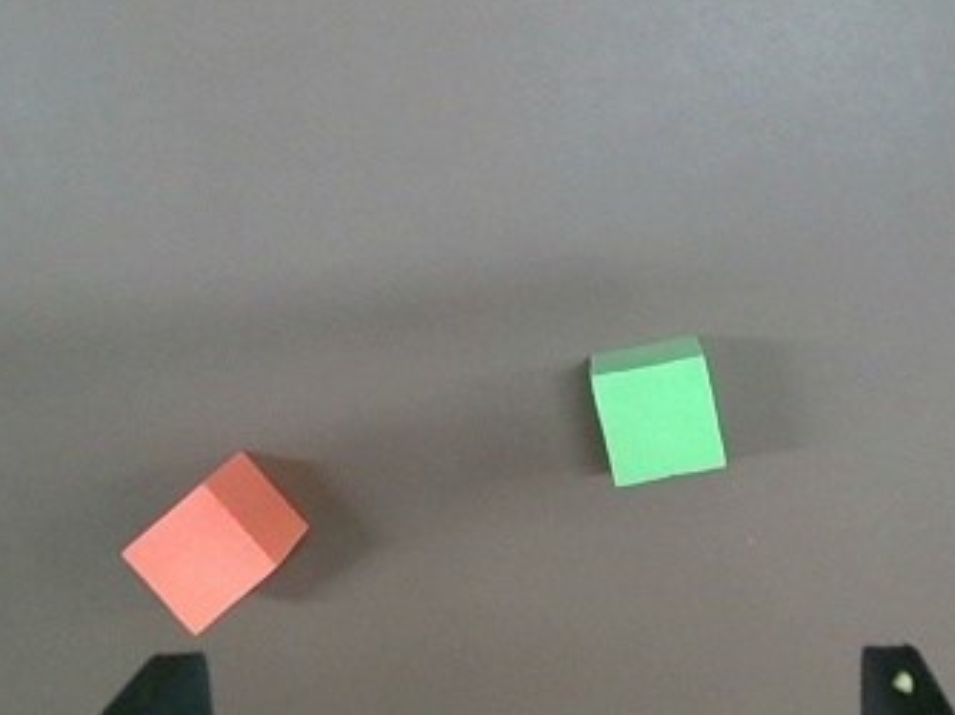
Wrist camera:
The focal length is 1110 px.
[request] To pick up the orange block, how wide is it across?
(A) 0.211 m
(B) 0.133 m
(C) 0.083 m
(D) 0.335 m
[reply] (C)
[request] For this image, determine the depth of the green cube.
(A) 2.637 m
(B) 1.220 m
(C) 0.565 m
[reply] (C)
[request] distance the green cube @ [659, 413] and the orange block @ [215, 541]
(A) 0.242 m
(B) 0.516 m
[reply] (A)
